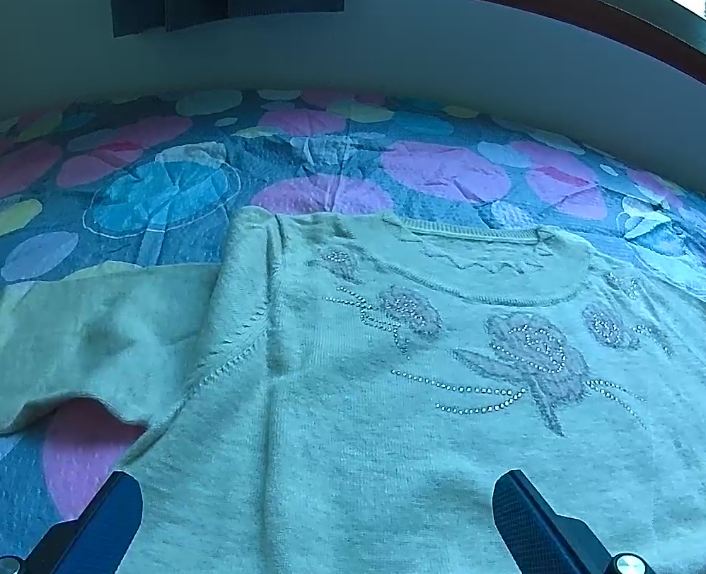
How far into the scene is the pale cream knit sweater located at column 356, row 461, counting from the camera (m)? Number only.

0.195

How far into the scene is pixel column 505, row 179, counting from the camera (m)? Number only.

0.502

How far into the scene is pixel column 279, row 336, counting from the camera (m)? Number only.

0.256

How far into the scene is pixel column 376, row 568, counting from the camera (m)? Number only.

0.151

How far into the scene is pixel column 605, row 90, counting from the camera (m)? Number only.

0.669

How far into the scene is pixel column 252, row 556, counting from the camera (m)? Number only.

0.147

